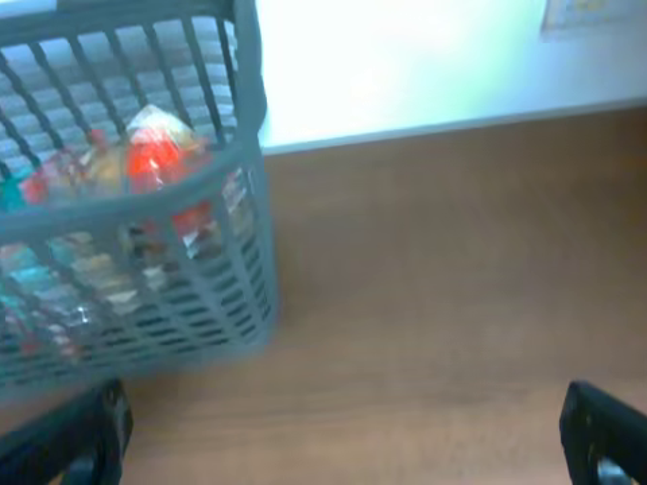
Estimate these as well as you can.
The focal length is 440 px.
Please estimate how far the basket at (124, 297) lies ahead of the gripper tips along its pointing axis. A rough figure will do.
19 centimeters.
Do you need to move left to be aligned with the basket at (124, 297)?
Yes.
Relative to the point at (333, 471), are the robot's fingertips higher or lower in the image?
Higher.
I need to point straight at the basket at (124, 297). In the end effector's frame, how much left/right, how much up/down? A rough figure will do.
16 centimeters left / 9 centimeters down.
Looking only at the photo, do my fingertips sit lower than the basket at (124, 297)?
Yes.
